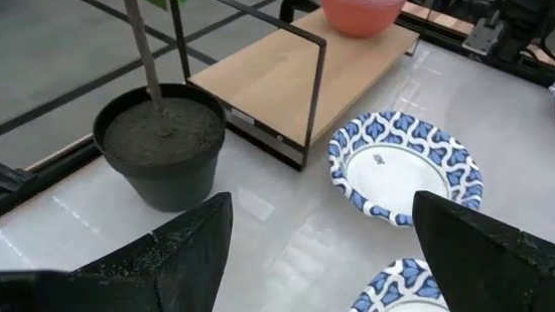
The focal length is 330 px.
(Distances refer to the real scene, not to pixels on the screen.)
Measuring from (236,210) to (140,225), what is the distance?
10.2 centimetres

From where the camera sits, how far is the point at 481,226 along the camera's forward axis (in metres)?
0.074

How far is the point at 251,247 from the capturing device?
349 mm

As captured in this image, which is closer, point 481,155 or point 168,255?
point 168,255

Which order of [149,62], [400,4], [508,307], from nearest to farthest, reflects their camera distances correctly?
1. [508,307]
2. [149,62]
3. [400,4]

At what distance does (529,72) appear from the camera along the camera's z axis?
61.6 cm

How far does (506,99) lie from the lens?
57.7 centimetres

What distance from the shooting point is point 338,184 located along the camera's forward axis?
352mm

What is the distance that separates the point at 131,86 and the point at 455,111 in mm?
1755

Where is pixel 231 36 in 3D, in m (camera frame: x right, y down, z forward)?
(-0.312, -0.808, 2.209)

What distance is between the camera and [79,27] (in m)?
2.192

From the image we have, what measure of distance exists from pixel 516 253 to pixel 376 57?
0.533 m

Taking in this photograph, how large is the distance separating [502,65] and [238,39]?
1.810 m

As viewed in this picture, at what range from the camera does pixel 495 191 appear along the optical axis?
424mm

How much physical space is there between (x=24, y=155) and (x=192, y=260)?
5.664 ft

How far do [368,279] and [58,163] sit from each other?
36.9 cm

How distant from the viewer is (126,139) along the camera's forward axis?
32.0 cm

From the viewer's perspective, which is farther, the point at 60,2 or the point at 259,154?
the point at 60,2

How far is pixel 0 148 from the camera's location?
4.774 feet

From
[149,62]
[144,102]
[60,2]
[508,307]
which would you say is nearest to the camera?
[508,307]

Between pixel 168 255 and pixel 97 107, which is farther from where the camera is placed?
pixel 97 107

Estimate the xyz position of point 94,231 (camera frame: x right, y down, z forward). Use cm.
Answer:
(-18.9, 7.9, 34.7)

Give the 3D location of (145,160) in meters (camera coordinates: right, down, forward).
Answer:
(-0.120, 0.004, 0.305)
